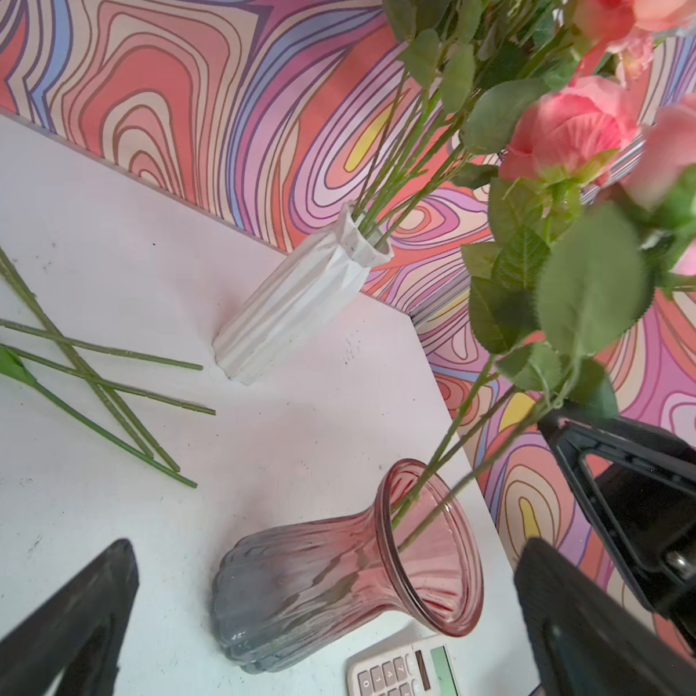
To get to the vase @ column 310, row 578 in this view, which way must the pink flower @ column 580, row 122 slide, left or right?
1) right 2) left
2)
Vertically in the frame, which direction is the vase @ column 310, row 578 from the pink flower @ column 580, row 122: down or up?
1) down 2) up
1)
Would the fingertips stop short of the vase @ column 310, row 578 with the gripper advancing 5.9 cm?
1) Yes 2) No
1)
